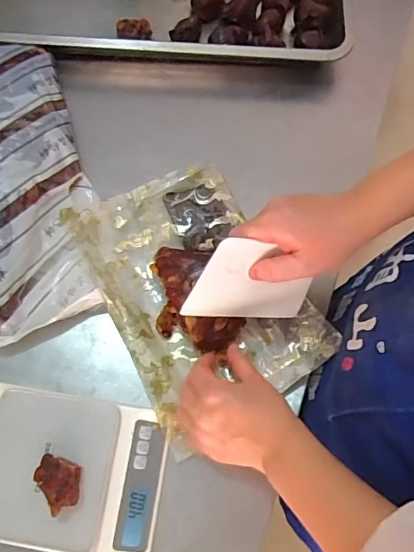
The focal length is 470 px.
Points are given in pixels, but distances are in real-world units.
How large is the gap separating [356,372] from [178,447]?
193 millimetres

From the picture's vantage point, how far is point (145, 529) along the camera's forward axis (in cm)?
44.9

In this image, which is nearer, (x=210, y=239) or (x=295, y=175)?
(x=210, y=239)

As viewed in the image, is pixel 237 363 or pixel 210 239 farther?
pixel 210 239

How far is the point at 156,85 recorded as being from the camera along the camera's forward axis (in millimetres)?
672

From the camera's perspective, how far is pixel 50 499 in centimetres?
40.3

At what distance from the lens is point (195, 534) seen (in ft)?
1.520

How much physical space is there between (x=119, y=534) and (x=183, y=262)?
0.283 m

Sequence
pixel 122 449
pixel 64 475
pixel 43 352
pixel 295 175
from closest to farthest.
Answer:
1. pixel 64 475
2. pixel 122 449
3. pixel 43 352
4. pixel 295 175

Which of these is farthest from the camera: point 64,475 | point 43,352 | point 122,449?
point 43,352

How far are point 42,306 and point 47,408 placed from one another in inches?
4.51

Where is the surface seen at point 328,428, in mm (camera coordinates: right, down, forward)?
(119, 152, 469)

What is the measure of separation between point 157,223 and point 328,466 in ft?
1.044

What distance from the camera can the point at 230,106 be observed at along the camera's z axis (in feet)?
2.170

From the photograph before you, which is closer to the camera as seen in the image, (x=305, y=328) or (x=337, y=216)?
(x=337, y=216)

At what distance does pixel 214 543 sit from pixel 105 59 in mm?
633

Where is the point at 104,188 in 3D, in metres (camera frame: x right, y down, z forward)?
(-0.130, -0.109, 0.584)

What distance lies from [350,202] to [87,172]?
32.8cm

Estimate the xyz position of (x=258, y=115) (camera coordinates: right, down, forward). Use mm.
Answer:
(68, -219, 658)

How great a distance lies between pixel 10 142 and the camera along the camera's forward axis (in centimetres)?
54.0

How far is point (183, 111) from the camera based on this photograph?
66.0 centimetres

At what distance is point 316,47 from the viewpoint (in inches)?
24.95

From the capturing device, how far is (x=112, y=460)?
1.487 ft
